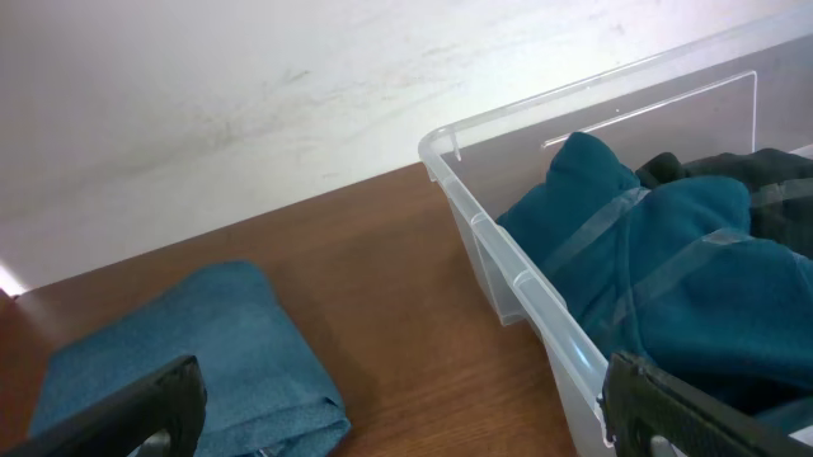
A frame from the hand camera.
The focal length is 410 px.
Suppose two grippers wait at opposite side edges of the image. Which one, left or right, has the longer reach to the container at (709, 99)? left
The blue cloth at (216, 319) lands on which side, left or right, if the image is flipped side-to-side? right
